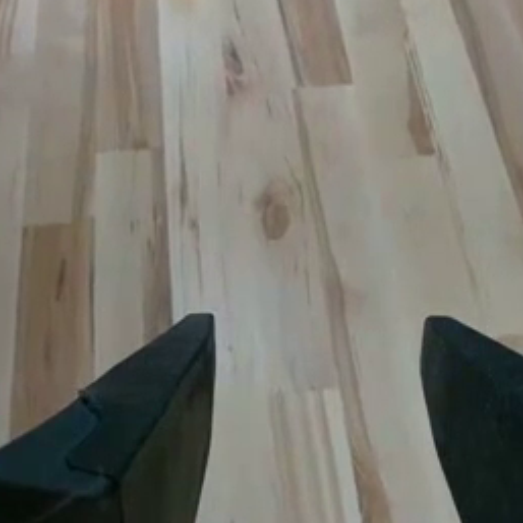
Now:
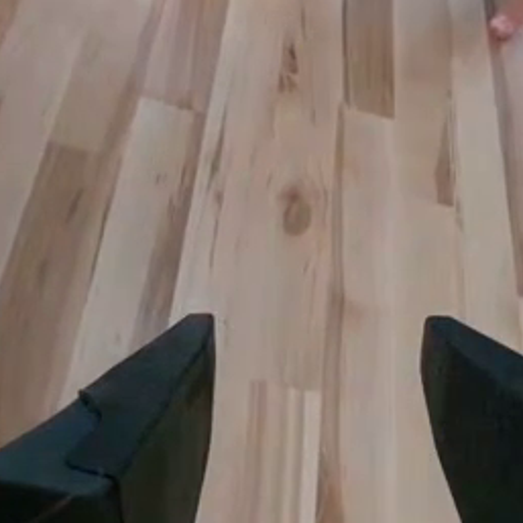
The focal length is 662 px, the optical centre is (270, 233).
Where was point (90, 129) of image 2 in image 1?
[57, 201]
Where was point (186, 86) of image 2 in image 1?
[137, 125]
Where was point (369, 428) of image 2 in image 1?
[395, 408]
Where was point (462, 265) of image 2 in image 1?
[458, 211]
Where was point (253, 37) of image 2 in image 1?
[190, 51]
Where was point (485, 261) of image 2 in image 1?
[481, 199]
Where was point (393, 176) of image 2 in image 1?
[365, 143]
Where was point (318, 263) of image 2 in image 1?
[307, 259]
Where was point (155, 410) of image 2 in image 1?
on the gripper
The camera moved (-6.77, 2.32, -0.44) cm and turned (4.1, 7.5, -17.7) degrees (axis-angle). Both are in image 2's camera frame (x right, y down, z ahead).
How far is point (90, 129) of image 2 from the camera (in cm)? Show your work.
Match in image 1: (57, 201)
Lens distortion: small
With the camera's turn undone = (57, 201) rotated by (-4.1, -7.5, 17.7) degrees = (-27, 167)
Disparity in x = -27 - 90 = -117 px
Pixels from centre = -27 - 270 = -297 px
Depth = (focal length · move right - pixels from centre · move ahead) / disparity = (662 · (-6.77) - (-297) · (-0.44)) / (-117) = (-4481.74 - 130.68) / (-117) = -4612.42 / (-117) = 39.4 cm
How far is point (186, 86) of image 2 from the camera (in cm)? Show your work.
Match in image 1: (137, 125)
Lens distortion: small
With the camera's turn undone = (137, 125) rotated by (-4.1, -7.5, 17.7) degrees = (81, 120)
Disparity in x = 81 - 186 = -105 px
Pixels from centre = 81 - 270 = -189 px
Depth = (focal length · move right - pixels from centre · move ahead) / disparity = (662 · (-6.77) - (-189) · (-0.44)) / (-105) = (-4481.74 - 83.16) / (-105) = -4564.9 / (-105) = 43.5 cm
